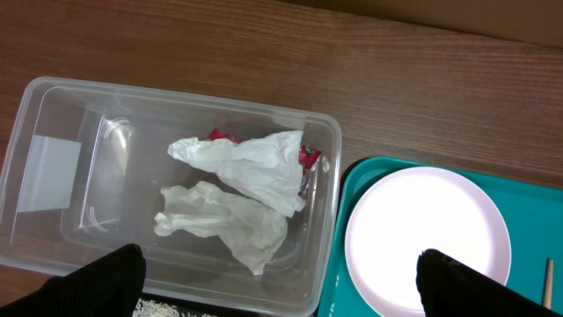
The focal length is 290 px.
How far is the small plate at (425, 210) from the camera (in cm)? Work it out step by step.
Real span ≈ 18.5 cm
Opposite edges: (348, 267), (497, 209)
Apparent span = √((497 - 348)² + (267 - 209)²) = 160 px
Distance from the camera = focal length × real span / apparent span = 290 × 18.5 / 160 = 33.5 cm
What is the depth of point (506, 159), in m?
0.352
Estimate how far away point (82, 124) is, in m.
0.357
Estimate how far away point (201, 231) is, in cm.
33.6
